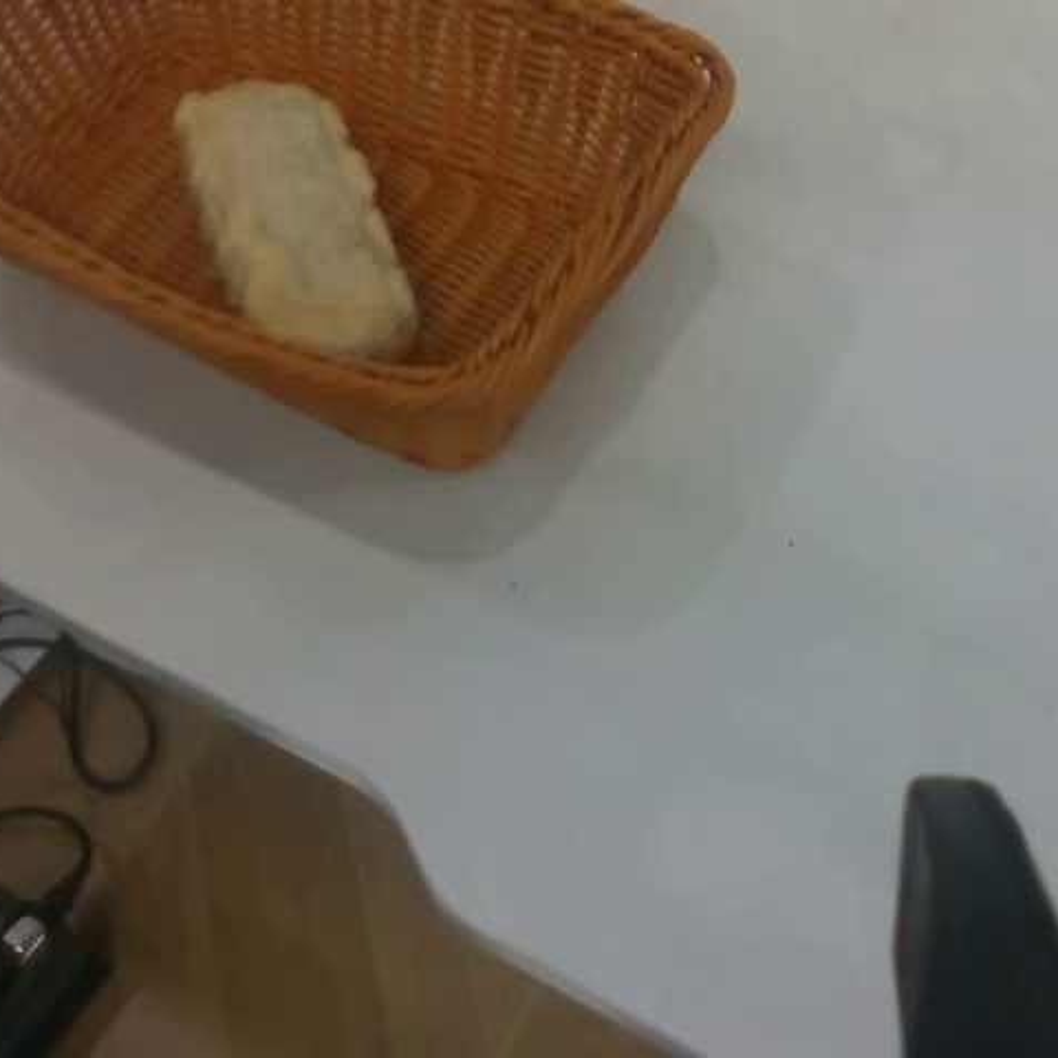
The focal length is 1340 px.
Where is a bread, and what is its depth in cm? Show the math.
Pixel: (296, 217)
Endpoints: (212, 253), (375, 197)
Size in pixels = √((375 − 212)² + (253 − 197)²) = 172 px
Actual size ≈ 6.3 cm
Depth = focal length × actual size / size in pixels = 1340 × 6.3 / 172 = 49.1 cm
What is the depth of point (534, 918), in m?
0.415
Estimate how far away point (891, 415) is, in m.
0.518
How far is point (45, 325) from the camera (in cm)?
52.2
